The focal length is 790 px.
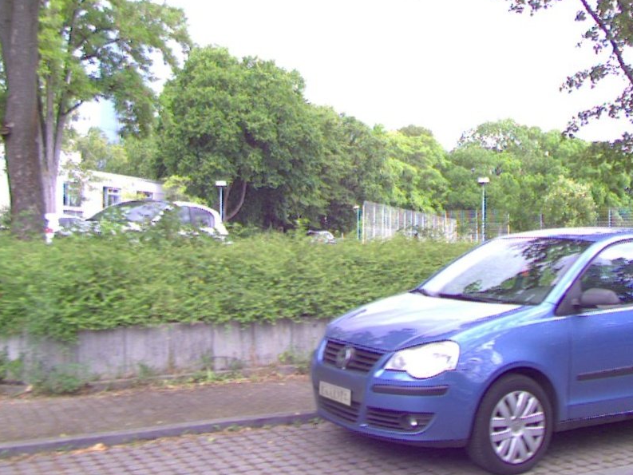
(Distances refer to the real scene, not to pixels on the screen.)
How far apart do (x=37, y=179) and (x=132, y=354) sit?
14.9ft

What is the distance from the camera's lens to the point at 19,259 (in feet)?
23.3

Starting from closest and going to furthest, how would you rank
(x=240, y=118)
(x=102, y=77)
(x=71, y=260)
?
(x=71, y=260) → (x=102, y=77) → (x=240, y=118)

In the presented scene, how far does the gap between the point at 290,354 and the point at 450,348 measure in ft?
10.9

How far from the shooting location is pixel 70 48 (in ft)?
102

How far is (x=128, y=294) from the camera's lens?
23.3ft

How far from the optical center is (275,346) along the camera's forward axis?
7606 mm

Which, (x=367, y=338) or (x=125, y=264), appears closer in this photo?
(x=367, y=338)

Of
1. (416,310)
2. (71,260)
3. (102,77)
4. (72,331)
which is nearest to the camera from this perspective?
(416,310)

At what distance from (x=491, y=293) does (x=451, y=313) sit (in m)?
0.35

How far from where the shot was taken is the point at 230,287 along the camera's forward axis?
760cm

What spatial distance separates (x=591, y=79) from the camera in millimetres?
12267

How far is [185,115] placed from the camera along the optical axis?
183ft

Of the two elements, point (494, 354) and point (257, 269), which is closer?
point (494, 354)

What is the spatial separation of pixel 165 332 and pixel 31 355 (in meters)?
1.15

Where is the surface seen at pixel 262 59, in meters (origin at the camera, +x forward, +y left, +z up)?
(62.96, 4.32, 13.70)

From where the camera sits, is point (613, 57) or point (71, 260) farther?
point (613, 57)

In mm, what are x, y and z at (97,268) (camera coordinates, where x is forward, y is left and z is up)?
(7163, 1973, -268)

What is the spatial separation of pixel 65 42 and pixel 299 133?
97.2ft

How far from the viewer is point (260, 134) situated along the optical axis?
5687 cm

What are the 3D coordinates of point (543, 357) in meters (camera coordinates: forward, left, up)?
(4.75, -1.38, -0.70)

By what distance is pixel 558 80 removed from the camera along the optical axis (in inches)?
494

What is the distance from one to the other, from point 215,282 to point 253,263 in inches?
20.5
